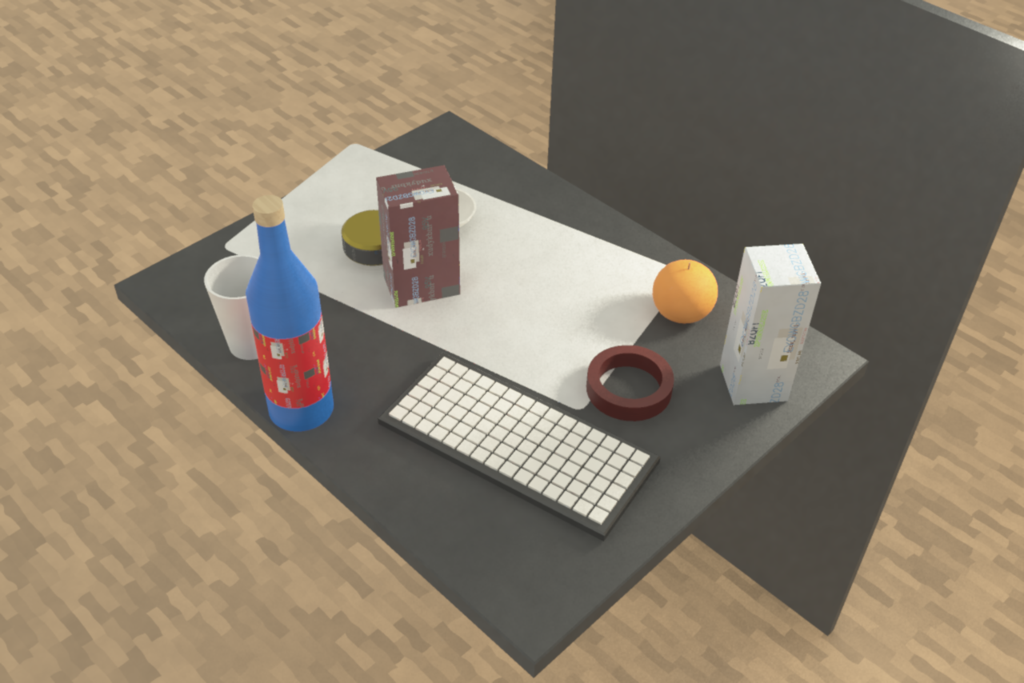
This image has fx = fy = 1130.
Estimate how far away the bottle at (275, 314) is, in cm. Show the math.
True size: about 7.4 cm
Edges: (250, 319), (320, 306)
Size in the image = sqrt((320 - 250)^2 + (319 - 306)^2) = 71 px
Depth = focal length * true size / size in the image = 1130 * 7.4 / 71 = 117.8 cm
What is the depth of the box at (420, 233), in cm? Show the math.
True size: about 17.3 cm
Edges: (415, 171), (426, 301)
Size in the image = sqrt((426 - 415)^2 + (301 - 171)^2) = 130 px
Depth = focal length * true size / size in the image = 1130 * 17.3 / 130 = 150.4 cm
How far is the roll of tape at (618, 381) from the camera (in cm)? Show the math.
True size: about 10.1 cm
Edges: (587, 377), (672, 389)
Size in the image = sqrt((672 - 587)^2 + (389 - 377)^2) = 86 px
Depth = focal length * true size / size in the image = 1130 * 10.1 / 86 = 132.7 cm
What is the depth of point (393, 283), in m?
1.44
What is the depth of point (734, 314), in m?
1.33
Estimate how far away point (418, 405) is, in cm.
132.1
